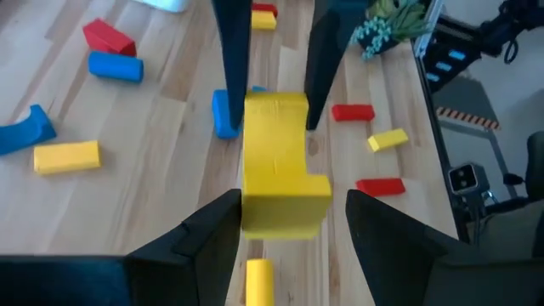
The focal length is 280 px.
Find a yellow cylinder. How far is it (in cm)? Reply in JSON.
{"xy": [259, 269], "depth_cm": 30.2}
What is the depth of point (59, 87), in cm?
35.5
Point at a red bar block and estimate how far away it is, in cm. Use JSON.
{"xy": [346, 111], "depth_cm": 46.8}
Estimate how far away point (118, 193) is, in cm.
31.9
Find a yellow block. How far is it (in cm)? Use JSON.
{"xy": [63, 157], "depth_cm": 30.4}
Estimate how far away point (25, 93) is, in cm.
33.8
